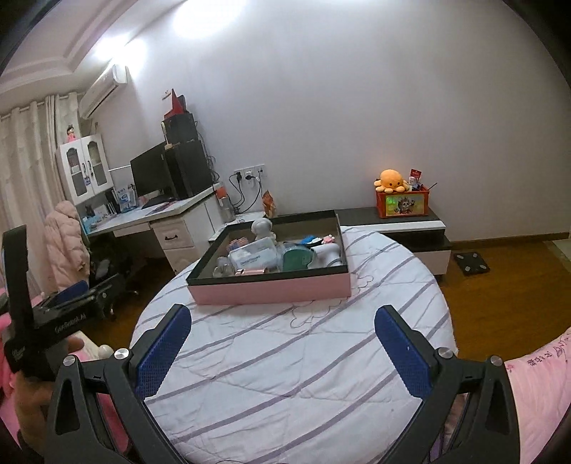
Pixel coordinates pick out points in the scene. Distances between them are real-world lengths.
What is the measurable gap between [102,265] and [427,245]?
2.487 metres

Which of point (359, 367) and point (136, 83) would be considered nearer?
point (359, 367)

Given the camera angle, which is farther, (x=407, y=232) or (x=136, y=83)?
(x=136, y=83)

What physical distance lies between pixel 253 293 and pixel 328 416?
0.730 ft

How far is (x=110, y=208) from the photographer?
6.482 feet

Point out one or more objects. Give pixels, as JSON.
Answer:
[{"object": "black bathroom scale", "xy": [471, 263]}]

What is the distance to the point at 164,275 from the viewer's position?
205.0 cm

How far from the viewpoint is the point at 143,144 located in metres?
1.605

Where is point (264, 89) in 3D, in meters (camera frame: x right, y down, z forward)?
(-0.107, -1.032, 1.192)

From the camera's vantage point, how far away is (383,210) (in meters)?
1.204

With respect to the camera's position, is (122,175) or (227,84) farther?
(122,175)

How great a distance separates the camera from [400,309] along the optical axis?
27.0cm

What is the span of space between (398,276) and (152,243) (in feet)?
8.247

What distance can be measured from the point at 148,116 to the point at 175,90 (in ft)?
1.259

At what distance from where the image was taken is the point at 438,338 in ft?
0.682

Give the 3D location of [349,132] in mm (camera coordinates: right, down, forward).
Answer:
(437, -716, 1222)

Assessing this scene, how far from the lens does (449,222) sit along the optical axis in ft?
4.248

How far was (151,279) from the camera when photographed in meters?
2.020
